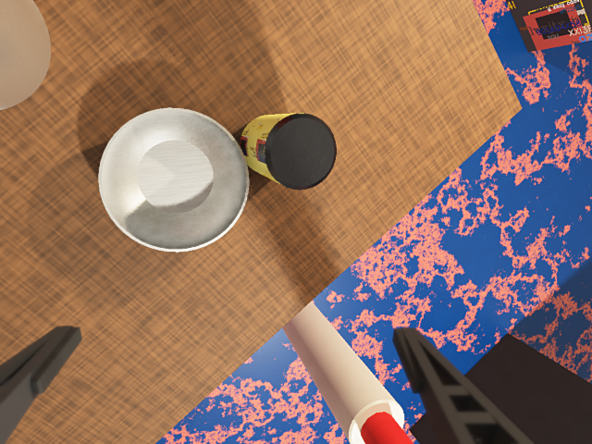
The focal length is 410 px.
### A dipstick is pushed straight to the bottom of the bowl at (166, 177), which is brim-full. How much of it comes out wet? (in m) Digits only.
0.04

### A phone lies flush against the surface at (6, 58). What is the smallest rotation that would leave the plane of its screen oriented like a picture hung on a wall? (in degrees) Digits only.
1

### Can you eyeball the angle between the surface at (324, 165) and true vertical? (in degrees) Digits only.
89

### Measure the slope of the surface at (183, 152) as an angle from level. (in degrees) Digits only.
0

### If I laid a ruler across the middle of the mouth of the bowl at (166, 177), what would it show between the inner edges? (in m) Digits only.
0.14

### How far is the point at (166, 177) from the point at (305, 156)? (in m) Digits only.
0.17

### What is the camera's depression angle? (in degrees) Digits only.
67

